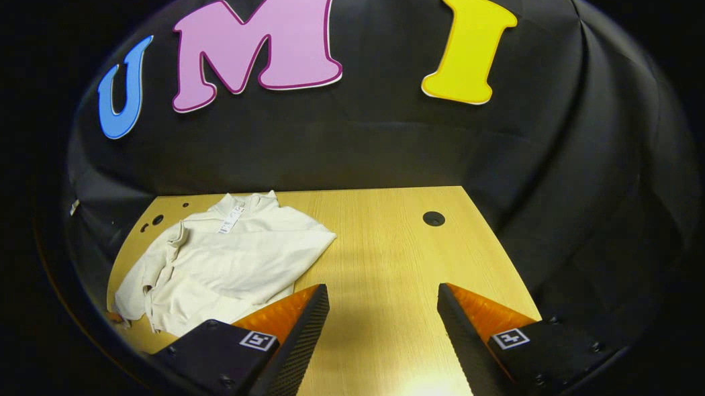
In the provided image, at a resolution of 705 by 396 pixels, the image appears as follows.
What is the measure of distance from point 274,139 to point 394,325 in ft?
1.54

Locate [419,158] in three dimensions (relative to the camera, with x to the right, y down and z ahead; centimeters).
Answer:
(16.7, -11.2, 51.4)

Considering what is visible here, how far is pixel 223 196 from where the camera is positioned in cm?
57.9

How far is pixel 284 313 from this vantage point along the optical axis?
105 millimetres

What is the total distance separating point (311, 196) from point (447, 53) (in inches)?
19.91

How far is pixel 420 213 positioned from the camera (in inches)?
20.18

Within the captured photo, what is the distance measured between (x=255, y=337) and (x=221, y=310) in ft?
1.08

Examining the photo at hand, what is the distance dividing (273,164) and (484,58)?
0.55 m

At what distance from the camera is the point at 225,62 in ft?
0.87

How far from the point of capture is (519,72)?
305mm

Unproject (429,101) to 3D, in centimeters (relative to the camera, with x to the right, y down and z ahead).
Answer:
(15.2, -22.8, 38.3)

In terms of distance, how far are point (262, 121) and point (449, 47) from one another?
406 millimetres

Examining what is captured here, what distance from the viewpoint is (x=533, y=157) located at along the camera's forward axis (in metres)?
0.46

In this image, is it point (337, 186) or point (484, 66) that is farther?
point (337, 186)

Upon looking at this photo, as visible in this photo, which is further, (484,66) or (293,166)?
(293,166)

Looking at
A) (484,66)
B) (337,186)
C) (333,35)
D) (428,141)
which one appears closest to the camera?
(333,35)

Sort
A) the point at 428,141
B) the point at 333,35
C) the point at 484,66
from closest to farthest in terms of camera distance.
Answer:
the point at 333,35
the point at 484,66
the point at 428,141

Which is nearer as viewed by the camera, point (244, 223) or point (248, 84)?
point (248, 84)

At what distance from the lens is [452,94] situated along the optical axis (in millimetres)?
365

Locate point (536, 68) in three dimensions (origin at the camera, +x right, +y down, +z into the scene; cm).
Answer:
(43.6, -36.9, 28.5)

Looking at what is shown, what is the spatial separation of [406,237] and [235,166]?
0.46 metres

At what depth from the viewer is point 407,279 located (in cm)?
36.1

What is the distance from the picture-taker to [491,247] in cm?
40.8
